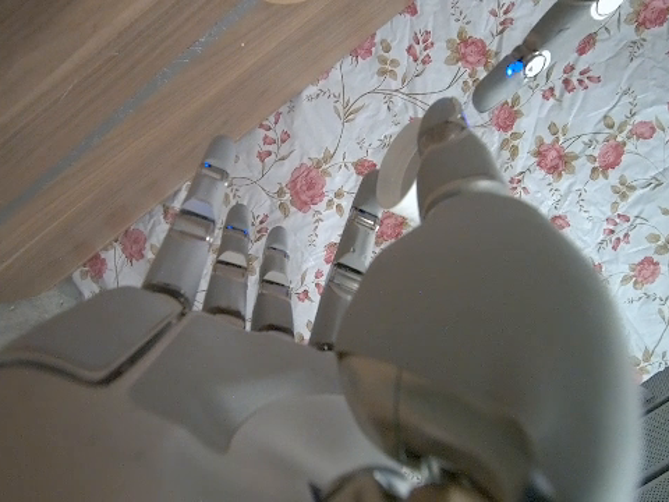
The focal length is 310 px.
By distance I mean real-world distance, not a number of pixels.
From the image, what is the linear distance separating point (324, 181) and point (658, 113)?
24.55 inches

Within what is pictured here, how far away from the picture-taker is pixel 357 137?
2.018 feet

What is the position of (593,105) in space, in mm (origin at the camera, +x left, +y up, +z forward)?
(-474, 248, 627)

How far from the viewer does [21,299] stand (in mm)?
533

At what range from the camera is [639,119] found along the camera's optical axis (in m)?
0.63

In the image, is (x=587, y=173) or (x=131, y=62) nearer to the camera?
(x=131, y=62)

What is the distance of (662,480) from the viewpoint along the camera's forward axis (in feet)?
3.91

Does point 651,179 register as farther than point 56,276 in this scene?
Yes

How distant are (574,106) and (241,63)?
1.990 ft

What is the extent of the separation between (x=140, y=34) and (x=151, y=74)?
0.169 feet

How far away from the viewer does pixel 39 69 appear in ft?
0.79

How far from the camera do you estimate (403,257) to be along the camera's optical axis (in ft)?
0.21

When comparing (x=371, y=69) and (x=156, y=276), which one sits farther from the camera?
(x=371, y=69)

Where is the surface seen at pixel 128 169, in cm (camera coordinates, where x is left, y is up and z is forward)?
(30.3, 11.1, 43.3)

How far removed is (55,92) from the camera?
10.48 inches

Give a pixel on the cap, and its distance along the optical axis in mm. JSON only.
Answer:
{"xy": [402, 165], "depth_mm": 135}

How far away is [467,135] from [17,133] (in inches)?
15.33

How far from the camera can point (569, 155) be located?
0.63 m
